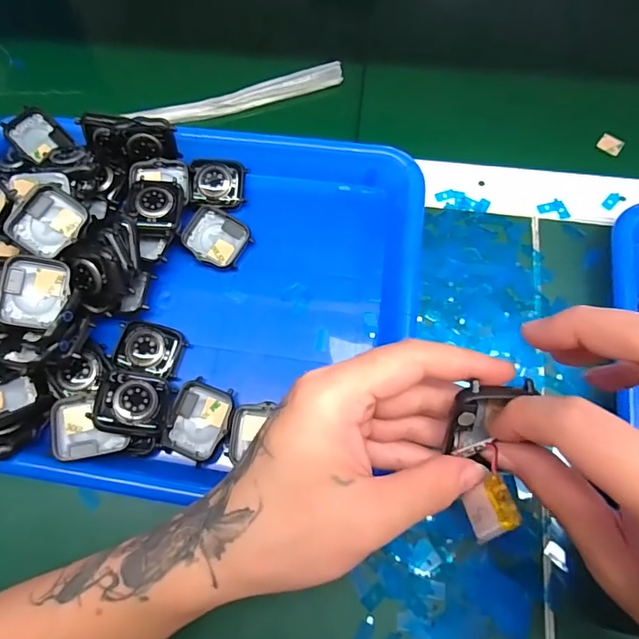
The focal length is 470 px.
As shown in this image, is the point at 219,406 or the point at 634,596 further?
the point at 219,406

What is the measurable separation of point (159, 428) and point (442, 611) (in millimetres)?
188

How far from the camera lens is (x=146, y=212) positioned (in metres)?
0.303

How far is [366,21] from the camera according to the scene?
3.442ft

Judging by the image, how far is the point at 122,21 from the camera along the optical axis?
2.101 meters

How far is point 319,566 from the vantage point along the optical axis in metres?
0.182

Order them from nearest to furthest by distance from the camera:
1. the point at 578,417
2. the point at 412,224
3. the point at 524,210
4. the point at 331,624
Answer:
the point at 578,417
the point at 331,624
the point at 412,224
the point at 524,210

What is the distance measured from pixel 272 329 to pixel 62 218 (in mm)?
154

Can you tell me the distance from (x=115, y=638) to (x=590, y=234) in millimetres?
370

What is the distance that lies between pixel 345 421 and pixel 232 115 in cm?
29.3

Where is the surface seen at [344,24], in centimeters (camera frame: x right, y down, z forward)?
(5.5, -68.6, 106.3)

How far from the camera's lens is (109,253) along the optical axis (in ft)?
0.910

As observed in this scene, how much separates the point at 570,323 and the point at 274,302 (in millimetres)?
184

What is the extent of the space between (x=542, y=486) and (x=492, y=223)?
203mm

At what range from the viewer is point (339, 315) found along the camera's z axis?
0.319 metres

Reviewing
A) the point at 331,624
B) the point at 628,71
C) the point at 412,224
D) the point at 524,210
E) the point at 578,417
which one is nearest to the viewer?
the point at 578,417

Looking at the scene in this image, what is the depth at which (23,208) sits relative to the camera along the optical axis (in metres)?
0.275

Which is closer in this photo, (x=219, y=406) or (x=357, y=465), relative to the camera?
(x=357, y=465)

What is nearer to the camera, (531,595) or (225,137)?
(531,595)

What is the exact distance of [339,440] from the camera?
18.6 cm

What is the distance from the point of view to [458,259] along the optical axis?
33.7 centimetres

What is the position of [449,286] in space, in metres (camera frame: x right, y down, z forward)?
(0.088, -0.024, 0.331)

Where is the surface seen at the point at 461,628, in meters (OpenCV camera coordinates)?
(0.075, 0.167, 0.271)
